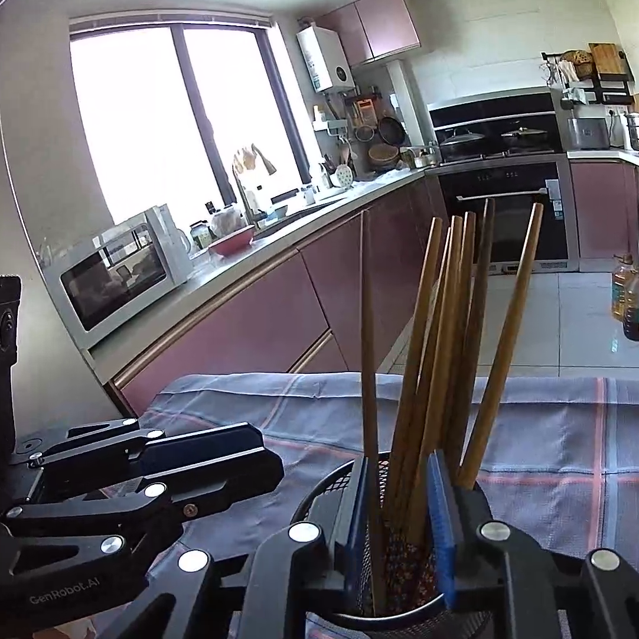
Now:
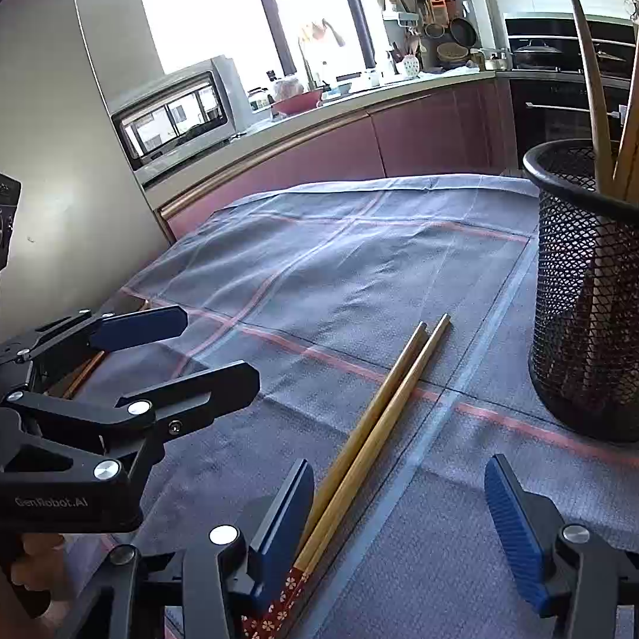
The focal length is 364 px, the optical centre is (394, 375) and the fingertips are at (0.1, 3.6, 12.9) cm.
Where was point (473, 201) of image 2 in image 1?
[350, 414]
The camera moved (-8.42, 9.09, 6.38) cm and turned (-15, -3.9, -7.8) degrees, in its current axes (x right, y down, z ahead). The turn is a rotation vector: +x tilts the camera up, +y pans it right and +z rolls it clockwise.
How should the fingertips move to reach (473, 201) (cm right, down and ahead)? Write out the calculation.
Same point in image 1: (350, 414)
Lens distortion: too large to triangulate
Depth by eye ≈ 27.9 cm
Right of the camera ≈ 6.7 cm
Down from the camera ≈ -14.9 cm
From the fingertips = (right, down, depth) - fingertips = (6.7, -14.9, 27.9) - (0.1, 3.6, 12.9) = (6.6, -18.5, 15.0) cm
Is that point where the fingertips would close? no
